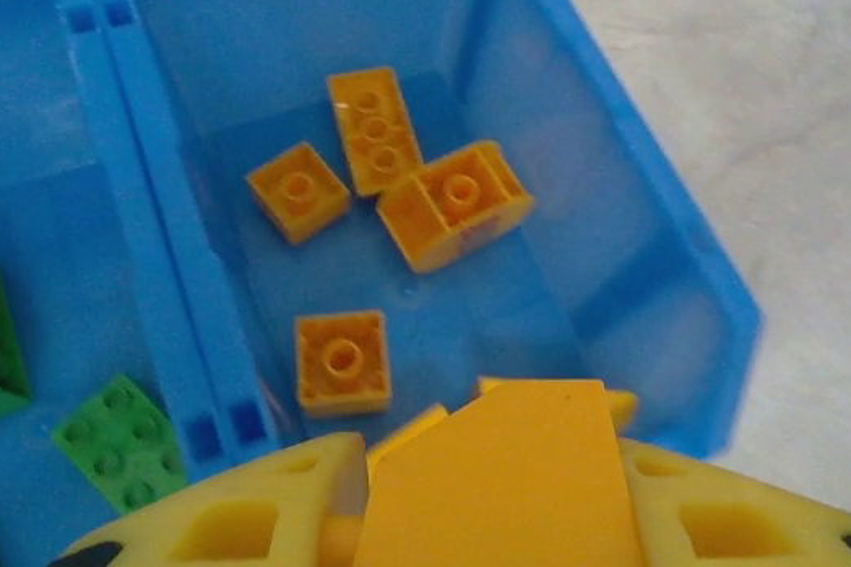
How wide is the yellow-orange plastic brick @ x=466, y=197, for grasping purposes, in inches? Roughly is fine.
2 in
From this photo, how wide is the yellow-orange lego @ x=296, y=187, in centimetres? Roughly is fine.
3 cm
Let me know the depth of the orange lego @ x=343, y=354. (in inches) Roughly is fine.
9 in
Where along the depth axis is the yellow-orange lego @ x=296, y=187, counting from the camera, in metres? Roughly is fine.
0.28 m
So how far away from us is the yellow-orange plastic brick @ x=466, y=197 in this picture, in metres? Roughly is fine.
0.28 m
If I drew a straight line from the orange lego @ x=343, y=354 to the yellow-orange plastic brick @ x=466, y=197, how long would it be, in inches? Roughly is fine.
3 in
